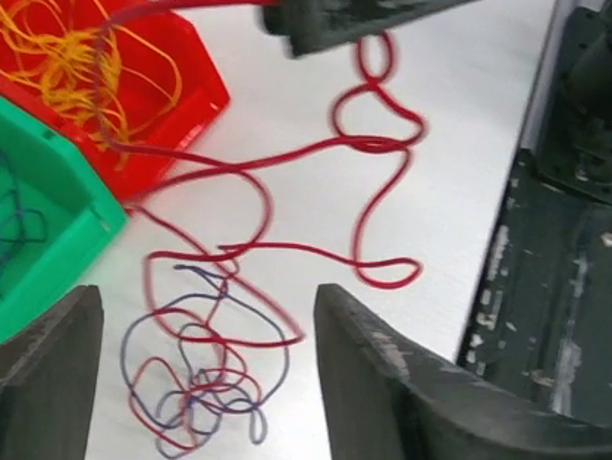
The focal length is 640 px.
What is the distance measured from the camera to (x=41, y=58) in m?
0.423

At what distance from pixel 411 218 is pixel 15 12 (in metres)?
0.318

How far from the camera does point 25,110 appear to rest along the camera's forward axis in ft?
1.177

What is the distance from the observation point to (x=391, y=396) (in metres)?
0.088

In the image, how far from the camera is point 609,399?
451 millimetres

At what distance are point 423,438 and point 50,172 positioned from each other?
354 millimetres

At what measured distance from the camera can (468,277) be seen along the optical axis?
470mm

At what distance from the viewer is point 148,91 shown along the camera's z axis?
45.1 centimetres

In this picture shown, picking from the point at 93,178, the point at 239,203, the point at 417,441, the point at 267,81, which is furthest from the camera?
the point at 267,81

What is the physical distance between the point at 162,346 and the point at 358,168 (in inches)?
7.88

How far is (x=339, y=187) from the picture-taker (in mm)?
478

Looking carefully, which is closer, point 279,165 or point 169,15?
point 169,15

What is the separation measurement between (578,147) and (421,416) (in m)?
0.500

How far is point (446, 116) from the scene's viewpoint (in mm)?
529

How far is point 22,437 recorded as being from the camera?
82 millimetres

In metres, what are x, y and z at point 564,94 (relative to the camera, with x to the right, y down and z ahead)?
(0.208, -0.111, 0.549)

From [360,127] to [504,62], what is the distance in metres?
0.156

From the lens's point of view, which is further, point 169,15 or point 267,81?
point 267,81

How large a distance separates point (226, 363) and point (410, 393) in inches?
12.91

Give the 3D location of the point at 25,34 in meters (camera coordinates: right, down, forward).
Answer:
(-0.197, -0.137, 0.418)

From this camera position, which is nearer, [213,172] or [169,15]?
[169,15]

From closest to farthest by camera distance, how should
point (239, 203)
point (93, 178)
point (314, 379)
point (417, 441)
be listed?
point (417, 441)
point (93, 178)
point (314, 379)
point (239, 203)

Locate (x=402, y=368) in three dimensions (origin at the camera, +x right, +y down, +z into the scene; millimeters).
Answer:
(14, 20, 96)
